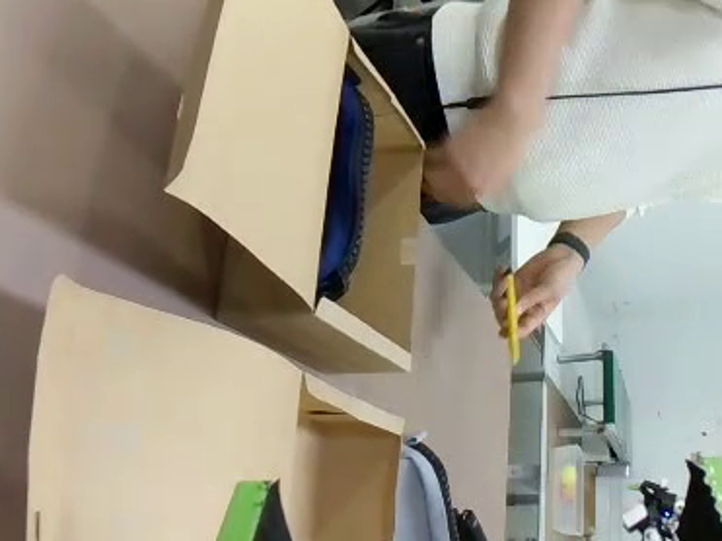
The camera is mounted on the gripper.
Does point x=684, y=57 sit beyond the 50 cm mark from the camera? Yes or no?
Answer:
yes
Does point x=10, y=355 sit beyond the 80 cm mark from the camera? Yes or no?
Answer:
no
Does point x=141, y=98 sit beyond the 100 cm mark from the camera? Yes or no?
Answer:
no
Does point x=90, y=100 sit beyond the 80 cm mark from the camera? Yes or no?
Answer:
no
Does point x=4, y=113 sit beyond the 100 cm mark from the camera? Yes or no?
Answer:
no
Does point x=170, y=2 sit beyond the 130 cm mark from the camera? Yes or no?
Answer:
no
